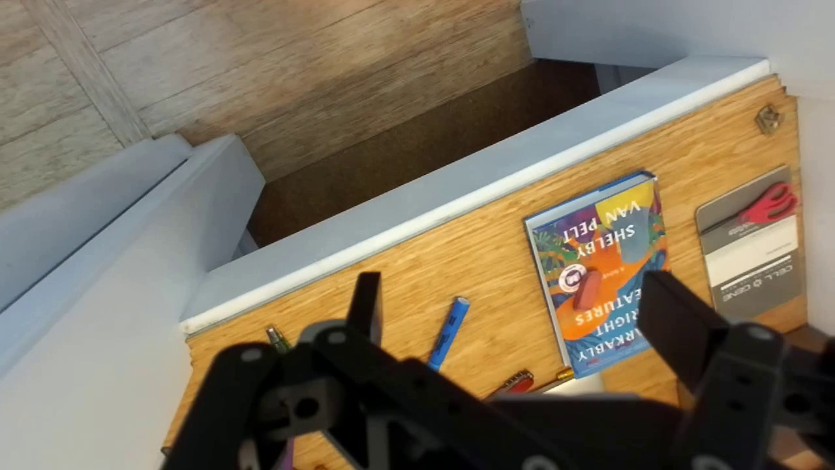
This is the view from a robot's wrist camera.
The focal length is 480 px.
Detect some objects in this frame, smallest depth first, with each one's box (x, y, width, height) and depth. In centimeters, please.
colorful paperback book: [524, 172, 145, 206], 56.4 cm
pink eraser: [573, 270, 29, 40], 57.9 cm
blue marker: [428, 296, 42, 75], 58.8 cm
red scissors: [705, 183, 93, 51], 62.7 cm
gray notebook: [696, 166, 107, 155], 65.6 cm

